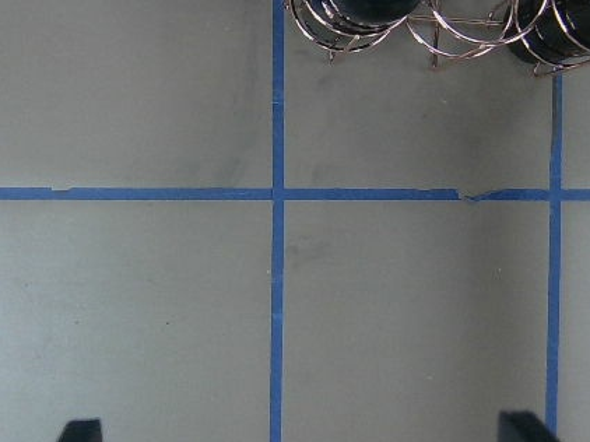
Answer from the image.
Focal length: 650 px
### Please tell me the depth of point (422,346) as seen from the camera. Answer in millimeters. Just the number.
564

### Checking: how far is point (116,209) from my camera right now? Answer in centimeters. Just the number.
53.2

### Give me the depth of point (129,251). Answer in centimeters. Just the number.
53.6

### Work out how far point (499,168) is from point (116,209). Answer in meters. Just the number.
0.325

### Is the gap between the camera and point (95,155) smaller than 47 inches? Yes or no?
Yes.

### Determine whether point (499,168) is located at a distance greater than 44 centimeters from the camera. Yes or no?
Yes.

